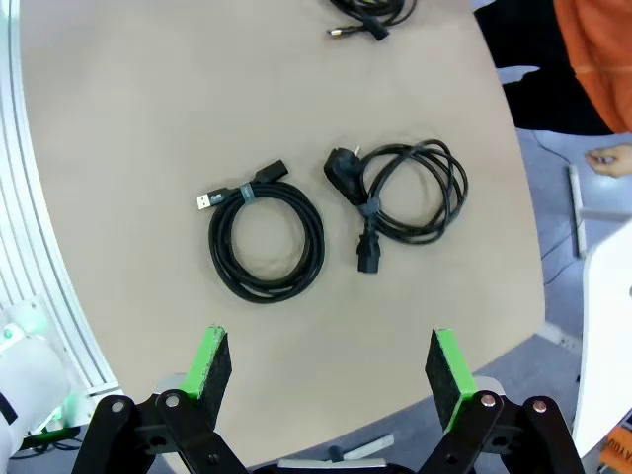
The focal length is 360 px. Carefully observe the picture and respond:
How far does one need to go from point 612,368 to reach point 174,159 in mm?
949

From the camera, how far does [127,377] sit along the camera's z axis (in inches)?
14.38

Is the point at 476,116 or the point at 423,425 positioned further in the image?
the point at 423,425

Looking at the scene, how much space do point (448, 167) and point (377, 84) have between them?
0.128m

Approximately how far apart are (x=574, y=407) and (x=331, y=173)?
2.577 meters

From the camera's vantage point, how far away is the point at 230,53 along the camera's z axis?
1.137 feet

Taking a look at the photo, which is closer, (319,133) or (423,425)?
(319,133)

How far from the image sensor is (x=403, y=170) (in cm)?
40.3

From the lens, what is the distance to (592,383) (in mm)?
578

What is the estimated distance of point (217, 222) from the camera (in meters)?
0.350

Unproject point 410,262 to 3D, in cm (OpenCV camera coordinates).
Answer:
(11.1, 2.2, 41.9)

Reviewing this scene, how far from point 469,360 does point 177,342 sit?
389mm

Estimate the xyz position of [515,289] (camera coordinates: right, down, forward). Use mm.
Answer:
(287, 67, 462)

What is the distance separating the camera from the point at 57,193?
1.063 feet

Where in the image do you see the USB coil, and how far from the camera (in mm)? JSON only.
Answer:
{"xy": [265, 242], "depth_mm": 381}

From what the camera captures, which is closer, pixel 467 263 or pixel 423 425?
pixel 467 263

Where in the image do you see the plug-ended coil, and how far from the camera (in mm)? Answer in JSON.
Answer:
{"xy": [405, 202], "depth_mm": 408}

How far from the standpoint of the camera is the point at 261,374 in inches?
15.69

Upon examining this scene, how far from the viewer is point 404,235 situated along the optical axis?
404 millimetres
